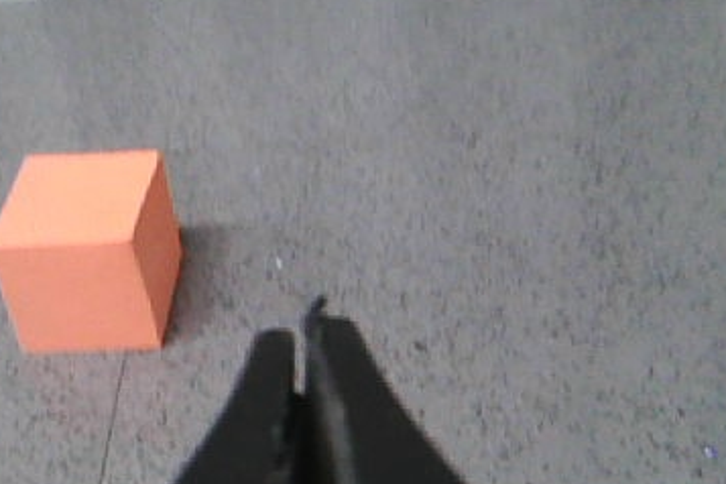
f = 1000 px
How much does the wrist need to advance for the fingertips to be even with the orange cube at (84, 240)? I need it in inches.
The orange cube at (84, 240) lies ahead of the gripper tips, along the gripper axis, by 10.2 in.
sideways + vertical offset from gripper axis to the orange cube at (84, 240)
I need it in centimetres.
The in-plane displacement from the gripper axis to the orange cube at (84, 240) amounts to 8.6 cm left and 11.2 cm down.
